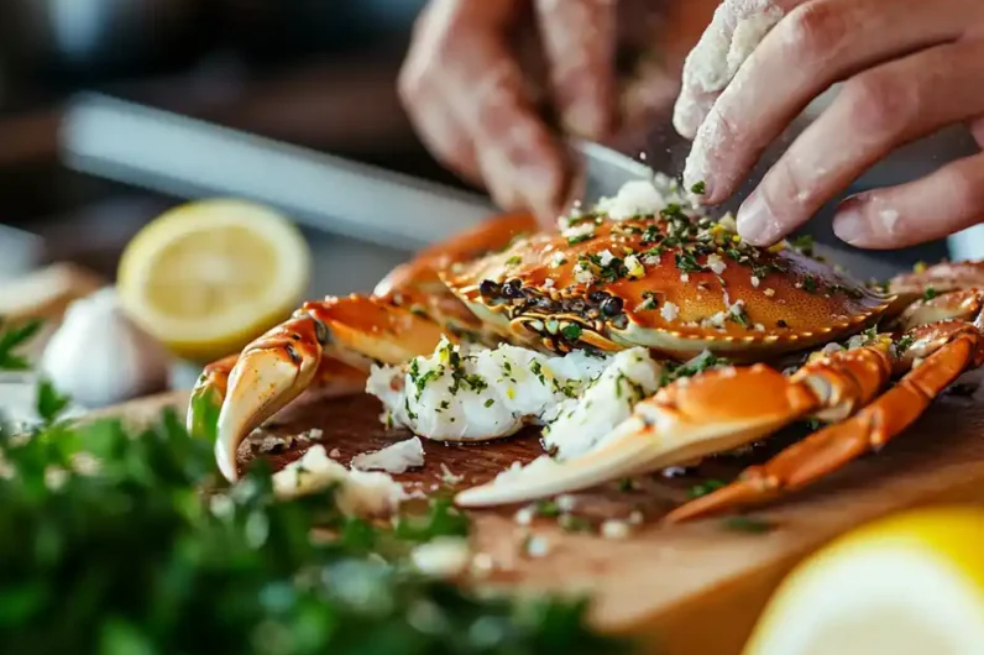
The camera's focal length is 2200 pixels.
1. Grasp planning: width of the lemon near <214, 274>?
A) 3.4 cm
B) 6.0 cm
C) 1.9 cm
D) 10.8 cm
B
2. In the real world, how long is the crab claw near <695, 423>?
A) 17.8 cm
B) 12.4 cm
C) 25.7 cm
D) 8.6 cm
B
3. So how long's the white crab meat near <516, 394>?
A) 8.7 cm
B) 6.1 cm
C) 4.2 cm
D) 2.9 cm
A
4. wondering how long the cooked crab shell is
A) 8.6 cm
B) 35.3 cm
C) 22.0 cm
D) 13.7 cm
D
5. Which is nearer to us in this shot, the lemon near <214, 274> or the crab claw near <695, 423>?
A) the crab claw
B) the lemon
A
